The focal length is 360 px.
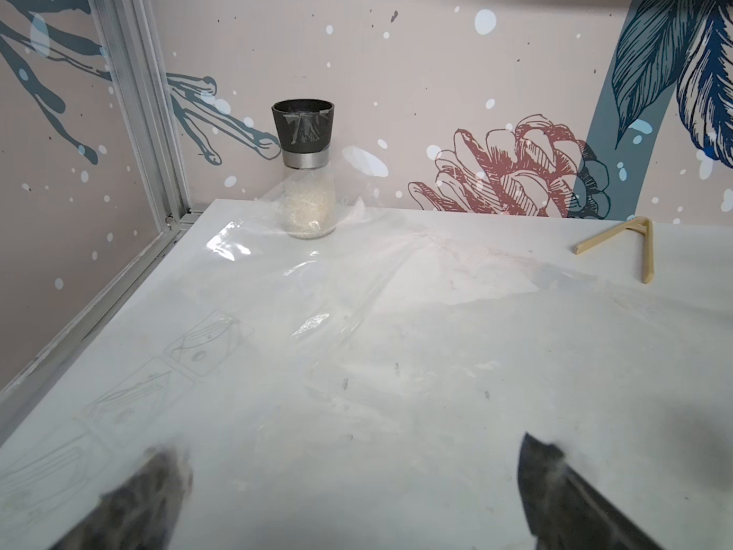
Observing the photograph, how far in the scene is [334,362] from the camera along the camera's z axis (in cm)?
26.9

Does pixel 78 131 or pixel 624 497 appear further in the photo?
pixel 78 131

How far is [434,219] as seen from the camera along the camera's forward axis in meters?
0.45

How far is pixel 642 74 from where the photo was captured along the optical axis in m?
0.42

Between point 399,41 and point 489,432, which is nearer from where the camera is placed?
point 489,432

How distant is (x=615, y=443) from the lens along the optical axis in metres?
0.23

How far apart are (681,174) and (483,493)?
1.642 ft

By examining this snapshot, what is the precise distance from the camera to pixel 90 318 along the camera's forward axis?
35.4cm

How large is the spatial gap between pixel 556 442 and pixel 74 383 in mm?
324

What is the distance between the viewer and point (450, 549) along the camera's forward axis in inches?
7.20

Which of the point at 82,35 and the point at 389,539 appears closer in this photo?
the point at 389,539

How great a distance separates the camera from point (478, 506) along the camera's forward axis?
0.20 m

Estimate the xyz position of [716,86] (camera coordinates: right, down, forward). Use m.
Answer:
(0.411, -0.208, 0.431)

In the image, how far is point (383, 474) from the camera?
20.9 centimetres

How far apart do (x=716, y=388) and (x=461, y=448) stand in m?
0.20

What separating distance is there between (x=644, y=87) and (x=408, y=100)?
0.915 ft

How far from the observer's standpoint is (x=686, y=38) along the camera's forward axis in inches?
16.00

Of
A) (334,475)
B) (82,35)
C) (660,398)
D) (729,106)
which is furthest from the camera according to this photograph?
(729,106)

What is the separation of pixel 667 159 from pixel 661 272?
18.4cm

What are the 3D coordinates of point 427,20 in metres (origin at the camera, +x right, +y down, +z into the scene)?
(0.068, -0.269, 0.398)

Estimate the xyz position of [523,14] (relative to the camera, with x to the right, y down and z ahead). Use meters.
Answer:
(0.173, -0.271, 0.394)

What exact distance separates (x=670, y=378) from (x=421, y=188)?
1.051ft

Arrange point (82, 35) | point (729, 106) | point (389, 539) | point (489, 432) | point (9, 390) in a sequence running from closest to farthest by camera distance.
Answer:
point (389, 539), point (489, 432), point (9, 390), point (82, 35), point (729, 106)
